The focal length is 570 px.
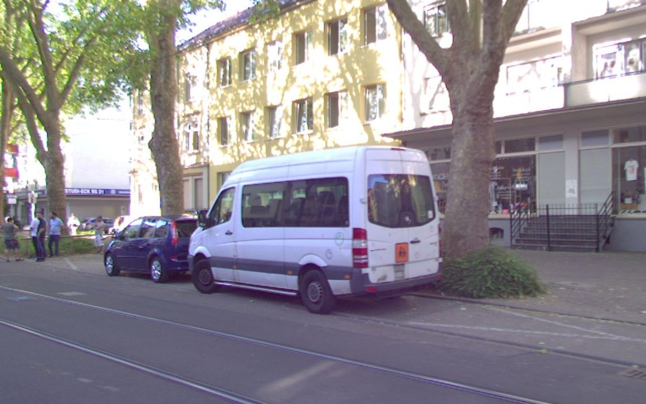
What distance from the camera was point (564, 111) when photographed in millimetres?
18018

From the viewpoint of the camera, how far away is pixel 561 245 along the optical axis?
59.8 ft

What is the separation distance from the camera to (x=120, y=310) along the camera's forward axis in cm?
1031

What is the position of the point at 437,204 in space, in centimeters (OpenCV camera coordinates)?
(193, 3, 945)

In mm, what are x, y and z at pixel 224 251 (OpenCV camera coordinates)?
(-1851, 922, 11183)

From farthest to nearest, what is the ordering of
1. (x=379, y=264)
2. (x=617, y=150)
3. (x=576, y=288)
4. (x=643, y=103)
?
(x=617, y=150) > (x=643, y=103) > (x=576, y=288) > (x=379, y=264)

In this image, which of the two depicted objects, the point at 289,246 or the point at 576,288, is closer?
the point at 289,246

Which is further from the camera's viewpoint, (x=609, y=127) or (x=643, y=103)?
(x=609, y=127)

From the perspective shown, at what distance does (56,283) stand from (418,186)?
1088 centimetres

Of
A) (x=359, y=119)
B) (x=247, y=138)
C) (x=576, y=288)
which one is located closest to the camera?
(x=576, y=288)

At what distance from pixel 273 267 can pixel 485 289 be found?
3.66 m

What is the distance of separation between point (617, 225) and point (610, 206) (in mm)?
731

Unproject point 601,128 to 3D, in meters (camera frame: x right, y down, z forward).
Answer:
(9.41, -2.43, 18.56)

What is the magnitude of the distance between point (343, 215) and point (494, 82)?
3914mm

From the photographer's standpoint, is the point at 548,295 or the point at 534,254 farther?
the point at 534,254

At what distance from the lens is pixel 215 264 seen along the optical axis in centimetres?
1152

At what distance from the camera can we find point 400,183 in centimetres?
874

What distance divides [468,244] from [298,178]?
11.1ft

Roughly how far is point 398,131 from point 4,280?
15957 millimetres

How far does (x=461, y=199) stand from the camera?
411 inches

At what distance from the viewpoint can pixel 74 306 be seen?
1099cm

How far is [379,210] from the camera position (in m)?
8.59

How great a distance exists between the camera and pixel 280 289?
32.3 feet
